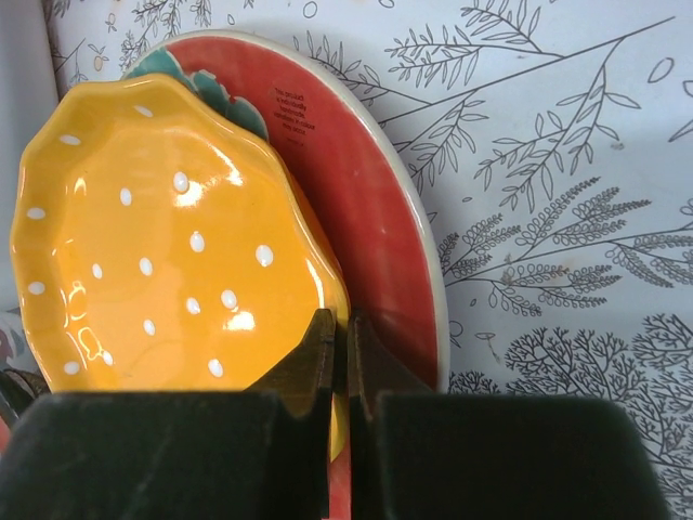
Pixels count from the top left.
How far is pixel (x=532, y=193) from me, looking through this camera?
Roughly 12.8cm.
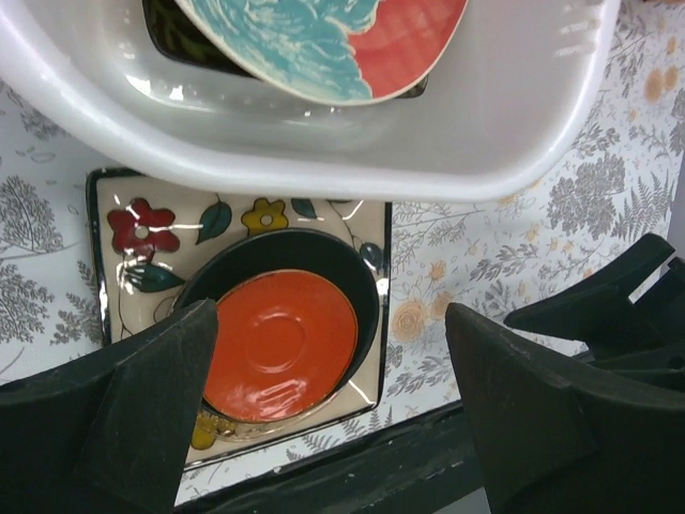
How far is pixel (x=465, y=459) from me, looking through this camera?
Roughly 48.9cm.
